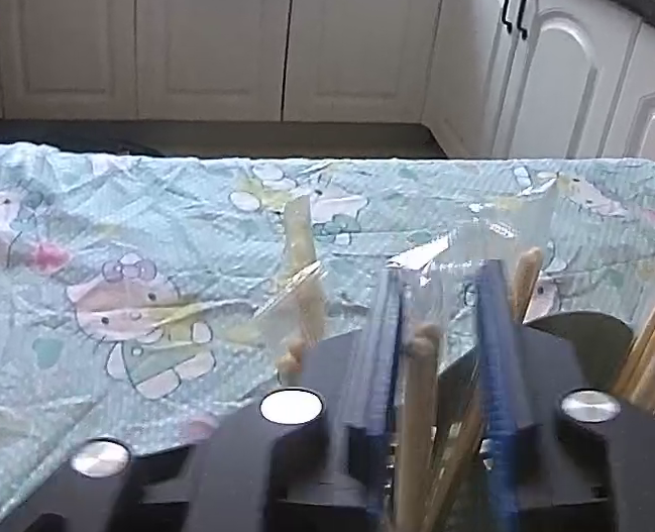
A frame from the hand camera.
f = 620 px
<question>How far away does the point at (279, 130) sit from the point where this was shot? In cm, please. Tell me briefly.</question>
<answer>Its depth is about 174.3 centimeters.</answer>
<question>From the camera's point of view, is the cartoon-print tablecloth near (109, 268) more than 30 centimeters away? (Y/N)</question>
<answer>Y</answer>
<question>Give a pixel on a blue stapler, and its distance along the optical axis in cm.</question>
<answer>I can't tell, because I don't see any blue stapler.</answer>
